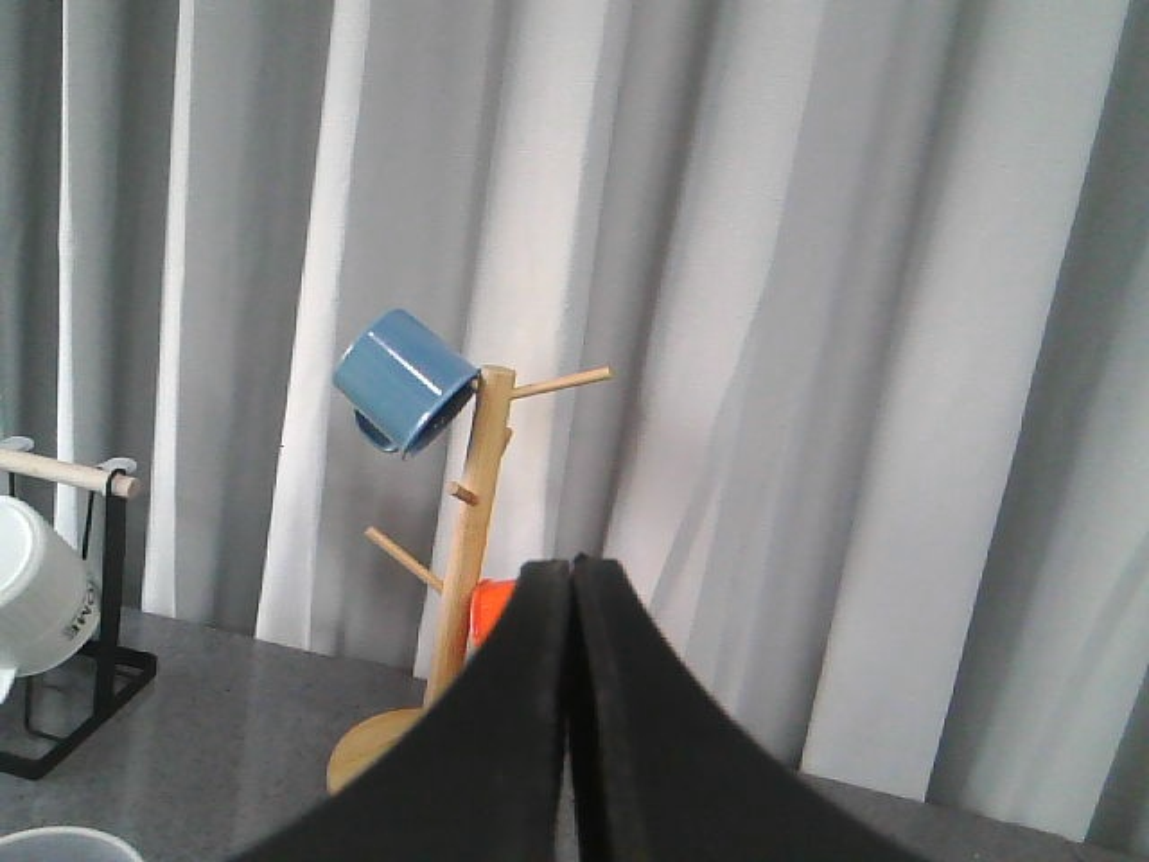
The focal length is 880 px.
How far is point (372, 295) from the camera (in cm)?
66.8
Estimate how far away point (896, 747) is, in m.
0.671
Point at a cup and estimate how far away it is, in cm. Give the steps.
Position in the image: (404, 381)
Endpoints: (354, 344), (446, 424)
Size in pixels = √((446 - 354)² + (424 - 344)²) = 122 px
Real size ≈ 7.5 cm
Distance from the camera = focal length × real size / size in pixels = 880 × 7.5 / 122 = 54.1 cm
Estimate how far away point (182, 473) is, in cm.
71.1
